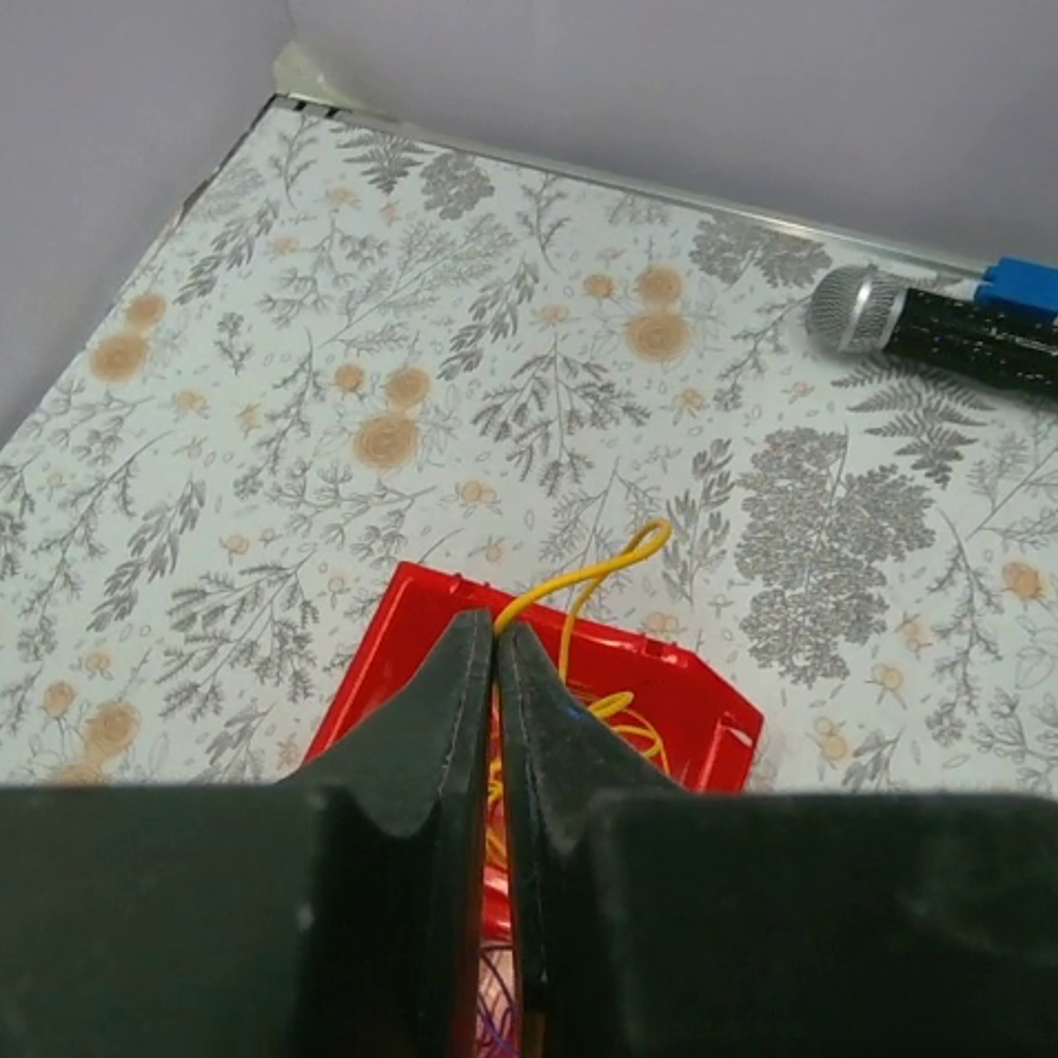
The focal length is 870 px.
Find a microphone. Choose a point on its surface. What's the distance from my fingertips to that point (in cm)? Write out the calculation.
Where the fingertips would meet: at (495, 639), depth ~ 14.9 cm
Microphone: at (1054, 360), depth ~ 48.0 cm
Ahead = object depth - fingertip depth = 48.0 - 14.9 = 33.1 cm
Right of the fingertips ~ 30.9 cm
Down from the fingertips ~ -11.5 cm
Distance = sqrt(ahead**2 + right**2 + down**2) = sqrt(33.1**2 + 30.9**2 + (-11.5)**2) = 46.7 cm
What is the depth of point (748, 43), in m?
0.53
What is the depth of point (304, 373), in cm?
55.8
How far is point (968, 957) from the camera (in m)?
0.03
